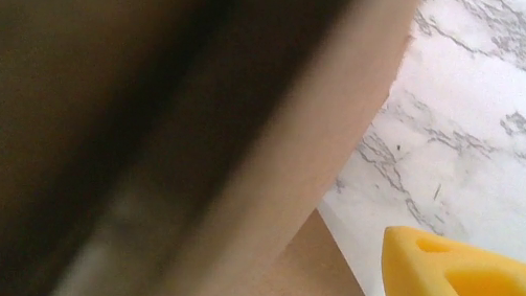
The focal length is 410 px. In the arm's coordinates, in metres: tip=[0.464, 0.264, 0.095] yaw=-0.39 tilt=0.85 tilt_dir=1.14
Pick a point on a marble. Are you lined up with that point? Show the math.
Marble: at (497, 149)
Where the gripper would land if lowered straight down: (291, 256)
Error right in the picture: about 0.091 m
Error up in the picture: about 0.044 m
Picture right, in the arm's axes = (cos(yaw), sin(yaw)) = (cos(-0.39), sin(-0.39)) = (0.925, -0.380)
Picture up, in the arm's axes = (-sin(yaw), cos(yaw)) = (0.380, 0.925)
Move = error right * picture right + error up * picture up = 0.091 * (0.925, -0.380) + 0.044 * (0.380, 0.925) = (0.101, 0.006) m
Goal = tip + move = (0.464, 0.264) + (0.101, 0.006) = (0.565, 0.270) m
Distance to move = sqrt(0.101^2 + 0.006^2) = 0.101 m
Lined up (within 0.02 m)? 0.101 >= 0.02, so no
